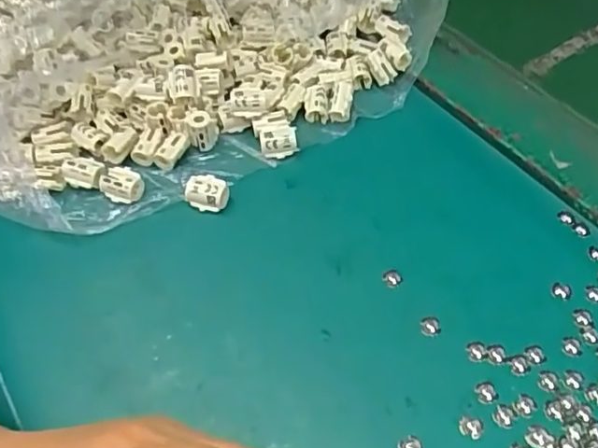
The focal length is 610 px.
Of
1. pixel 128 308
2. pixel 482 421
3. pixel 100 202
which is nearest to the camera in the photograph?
pixel 482 421

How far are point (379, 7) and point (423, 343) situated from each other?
248 mm

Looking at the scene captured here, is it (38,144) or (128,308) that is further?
(38,144)

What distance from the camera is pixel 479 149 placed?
14.24 inches

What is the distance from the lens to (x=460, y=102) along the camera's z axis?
1.265ft

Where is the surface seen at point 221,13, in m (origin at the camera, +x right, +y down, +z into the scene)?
(-0.053, -0.146, 0.424)

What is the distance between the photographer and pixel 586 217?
0.335 metres

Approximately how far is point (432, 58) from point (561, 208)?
5.29 inches

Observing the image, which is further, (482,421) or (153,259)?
(153,259)

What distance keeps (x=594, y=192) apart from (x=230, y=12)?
267 mm

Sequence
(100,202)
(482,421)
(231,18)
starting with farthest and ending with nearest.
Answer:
(231,18) > (100,202) > (482,421)

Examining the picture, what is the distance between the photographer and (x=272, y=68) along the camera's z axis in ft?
1.308

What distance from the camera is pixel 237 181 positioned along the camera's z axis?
1.189ft

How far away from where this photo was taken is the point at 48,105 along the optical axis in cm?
38.1

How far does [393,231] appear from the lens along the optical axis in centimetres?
33.7

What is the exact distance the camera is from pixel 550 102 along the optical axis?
15.31 inches

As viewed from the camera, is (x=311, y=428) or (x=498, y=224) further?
(x=498, y=224)

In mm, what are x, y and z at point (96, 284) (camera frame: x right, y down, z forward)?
(-110, 33, 335)

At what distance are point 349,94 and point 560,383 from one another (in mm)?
203

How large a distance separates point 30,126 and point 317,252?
195 mm

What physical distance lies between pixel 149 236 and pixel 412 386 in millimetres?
166

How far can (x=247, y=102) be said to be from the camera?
1.219ft

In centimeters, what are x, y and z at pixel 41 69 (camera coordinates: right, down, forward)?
(-15.5, -9.3, 37.2)
